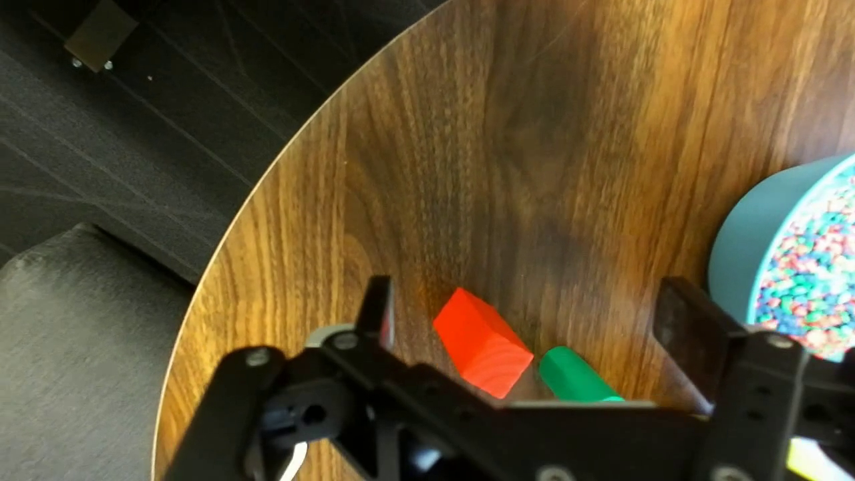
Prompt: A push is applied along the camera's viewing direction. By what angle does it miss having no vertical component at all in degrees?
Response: 68 deg

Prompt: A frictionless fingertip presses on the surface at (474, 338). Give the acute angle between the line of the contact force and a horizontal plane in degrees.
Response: 0 deg

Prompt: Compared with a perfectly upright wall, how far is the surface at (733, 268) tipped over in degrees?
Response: 26 deg

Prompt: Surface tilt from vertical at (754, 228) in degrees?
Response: 25 deg

